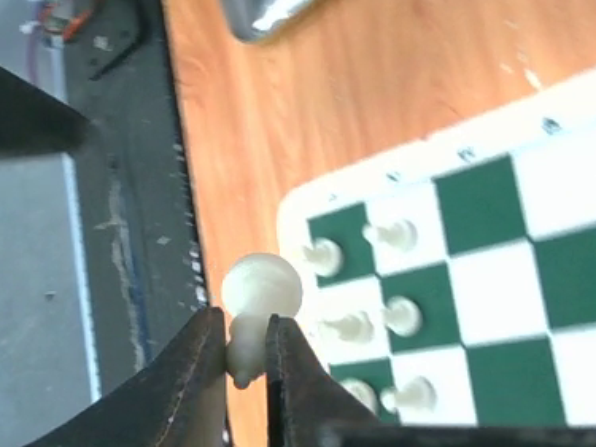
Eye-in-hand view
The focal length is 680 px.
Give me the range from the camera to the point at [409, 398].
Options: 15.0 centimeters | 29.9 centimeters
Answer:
29.9 centimeters
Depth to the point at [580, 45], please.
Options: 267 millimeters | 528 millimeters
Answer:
267 millimeters
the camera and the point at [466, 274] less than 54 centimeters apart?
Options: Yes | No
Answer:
Yes
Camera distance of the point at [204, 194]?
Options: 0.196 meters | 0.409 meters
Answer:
0.409 meters
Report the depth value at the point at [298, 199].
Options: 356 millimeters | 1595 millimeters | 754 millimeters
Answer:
356 millimeters
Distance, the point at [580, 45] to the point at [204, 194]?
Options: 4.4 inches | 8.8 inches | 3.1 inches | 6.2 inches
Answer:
8.8 inches
